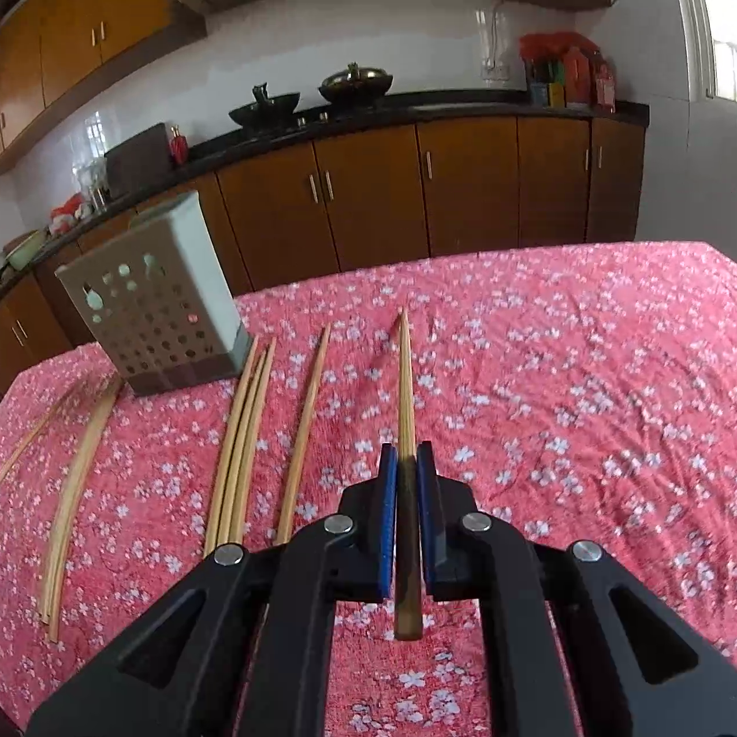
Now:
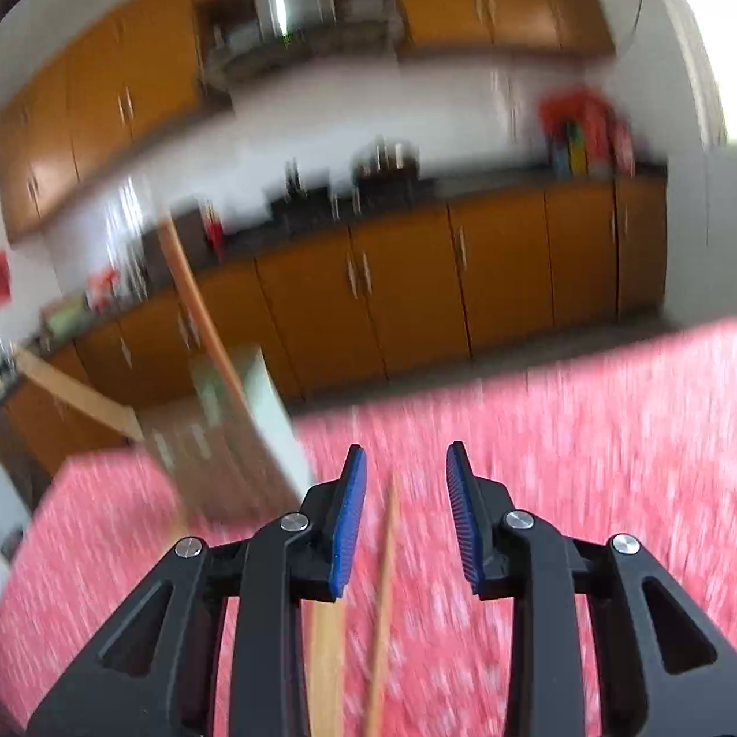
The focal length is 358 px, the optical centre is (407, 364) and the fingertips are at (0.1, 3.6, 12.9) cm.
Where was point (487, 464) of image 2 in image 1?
[430, 316]
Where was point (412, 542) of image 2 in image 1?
[338, 386]
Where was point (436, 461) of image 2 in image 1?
[375, 315]
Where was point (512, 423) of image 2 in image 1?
[459, 285]
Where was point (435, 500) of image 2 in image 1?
[369, 346]
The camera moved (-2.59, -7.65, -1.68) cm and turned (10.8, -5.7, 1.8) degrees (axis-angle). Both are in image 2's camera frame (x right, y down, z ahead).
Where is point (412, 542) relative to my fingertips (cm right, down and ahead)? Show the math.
In image 1: (338, 386)
Lens distortion: too large to triangulate
Estimated depth ≈ 25.3 cm
Right of the camera ≈ 0.4 cm
Down from the camera ≈ 13.9 cm
From the fingertips = (right, down, depth) − fingertips = (0.4, 13.9, 25.3) − (0.1, 3.6, 12.9) = (0.3, 10.3, 12.4) cm
If I closed now, would that point be between the fingertips? no
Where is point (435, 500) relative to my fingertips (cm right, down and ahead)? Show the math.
In image 1: (369, 346)
Lens distortion: too large to triangulate
Estimated depth ≈ 28.6 cm
Right of the camera ≈ 2.4 cm
Down from the camera ≈ 11.5 cm
From the fingertips = (right, down, depth) − fingertips = (2.4, 11.5, 28.6) − (0.1, 3.6, 12.9) = (2.3, 7.9, 15.7) cm
If I closed now, would that point be between the fingertips? no
